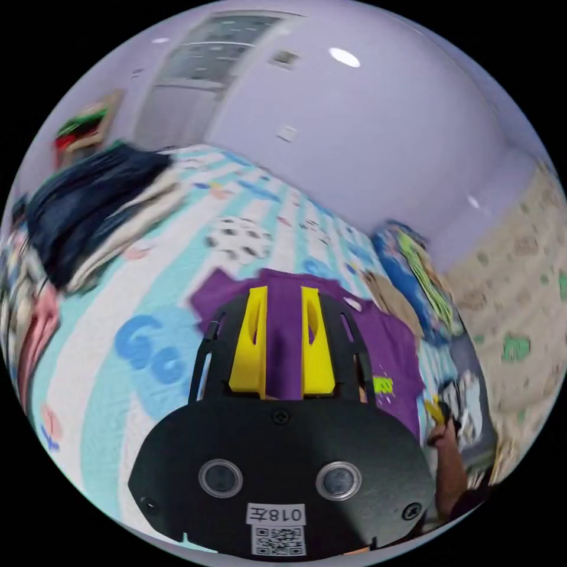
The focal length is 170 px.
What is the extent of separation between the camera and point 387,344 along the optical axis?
46.1 centimetres

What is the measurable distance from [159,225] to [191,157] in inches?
25.19

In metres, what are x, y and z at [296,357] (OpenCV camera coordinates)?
(0.020, 0.135, 0.308)

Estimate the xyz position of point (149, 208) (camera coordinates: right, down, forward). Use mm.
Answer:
(-305, -179, 270)

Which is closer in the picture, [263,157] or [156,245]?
[156,245]

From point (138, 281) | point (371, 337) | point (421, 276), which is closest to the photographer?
point (138, 281)

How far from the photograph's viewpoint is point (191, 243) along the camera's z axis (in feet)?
1.111

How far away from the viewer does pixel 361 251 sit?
3.101 feet

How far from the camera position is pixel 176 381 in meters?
0.182

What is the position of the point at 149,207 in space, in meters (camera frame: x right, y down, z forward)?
(-0.306, -0.182, 0.269)

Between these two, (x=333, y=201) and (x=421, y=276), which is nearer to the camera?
(x=421, y=276)

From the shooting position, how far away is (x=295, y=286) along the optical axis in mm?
428

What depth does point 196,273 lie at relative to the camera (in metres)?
0.304

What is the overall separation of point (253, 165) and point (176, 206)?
850mm

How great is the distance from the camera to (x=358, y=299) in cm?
55.1

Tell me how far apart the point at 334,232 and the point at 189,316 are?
2.832ft

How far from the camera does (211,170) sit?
0.622m

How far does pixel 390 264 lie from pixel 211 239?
1030 mm

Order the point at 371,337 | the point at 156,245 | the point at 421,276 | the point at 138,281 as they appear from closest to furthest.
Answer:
1. the point at 138,281
2. the point at 156,245
3. the point at 371,337
4. the point at 421,276

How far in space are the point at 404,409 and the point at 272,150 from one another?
1437 mm

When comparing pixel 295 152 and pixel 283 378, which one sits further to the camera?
pixel 295 152

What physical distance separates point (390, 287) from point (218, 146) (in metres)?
1.390

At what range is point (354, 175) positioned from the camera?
36.30 inches
